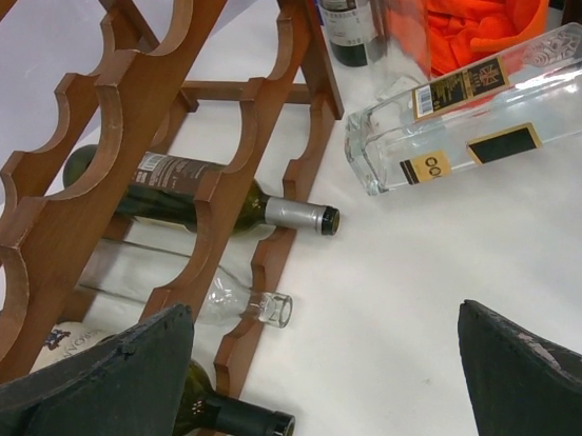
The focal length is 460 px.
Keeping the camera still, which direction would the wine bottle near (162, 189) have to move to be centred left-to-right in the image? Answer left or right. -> Right
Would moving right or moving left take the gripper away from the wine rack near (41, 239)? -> Right
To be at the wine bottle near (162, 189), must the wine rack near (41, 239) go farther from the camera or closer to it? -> Farther
